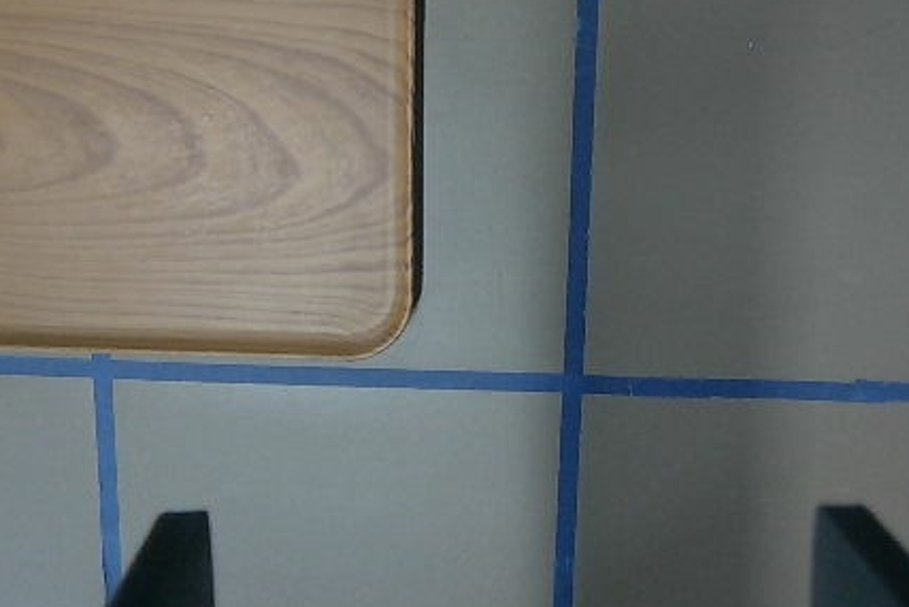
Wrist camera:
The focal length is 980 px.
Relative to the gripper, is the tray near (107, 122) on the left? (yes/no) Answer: Yes
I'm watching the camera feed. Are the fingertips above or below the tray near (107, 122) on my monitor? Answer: Below
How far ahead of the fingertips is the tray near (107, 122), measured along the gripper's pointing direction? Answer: About 33.1 centimetres
